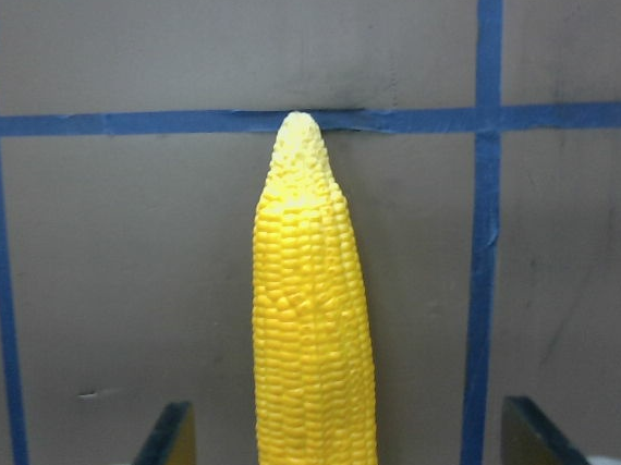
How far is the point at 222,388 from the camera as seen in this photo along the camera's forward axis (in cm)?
25.2

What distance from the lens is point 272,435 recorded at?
8.12 inches

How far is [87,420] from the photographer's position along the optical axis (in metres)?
0.270

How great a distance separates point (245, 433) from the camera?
25.4 cm

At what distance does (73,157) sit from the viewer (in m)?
0.246

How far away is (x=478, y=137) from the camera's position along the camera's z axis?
21.1 centimetres

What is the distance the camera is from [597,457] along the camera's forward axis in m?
0.224

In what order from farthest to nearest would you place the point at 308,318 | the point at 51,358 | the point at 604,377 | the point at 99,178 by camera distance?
the point at 51,358, the point at 99,178, the point at 604,377, the point at 308,318

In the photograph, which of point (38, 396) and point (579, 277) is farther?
point (38, 396)

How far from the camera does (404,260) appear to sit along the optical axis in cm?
22.6

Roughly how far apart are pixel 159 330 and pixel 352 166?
0.415 ft

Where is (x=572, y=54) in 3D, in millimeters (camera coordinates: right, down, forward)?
(104, -71, 200)

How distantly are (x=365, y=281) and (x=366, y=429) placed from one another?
6.3cm

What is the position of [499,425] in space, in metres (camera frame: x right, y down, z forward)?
(0.086, 0.088, 0.230)

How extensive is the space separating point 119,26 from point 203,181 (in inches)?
3.18

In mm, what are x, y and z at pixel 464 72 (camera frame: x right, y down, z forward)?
(64, -66, 208)

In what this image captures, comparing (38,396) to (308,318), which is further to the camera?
(38,396)

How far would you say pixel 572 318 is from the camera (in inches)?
8.52

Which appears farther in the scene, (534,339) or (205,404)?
(205,404)

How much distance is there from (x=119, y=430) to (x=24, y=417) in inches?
2.26

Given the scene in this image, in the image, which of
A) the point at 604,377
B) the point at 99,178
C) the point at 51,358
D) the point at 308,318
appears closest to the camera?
the point at 308,318

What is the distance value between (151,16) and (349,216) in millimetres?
129

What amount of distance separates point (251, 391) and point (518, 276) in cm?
13.7
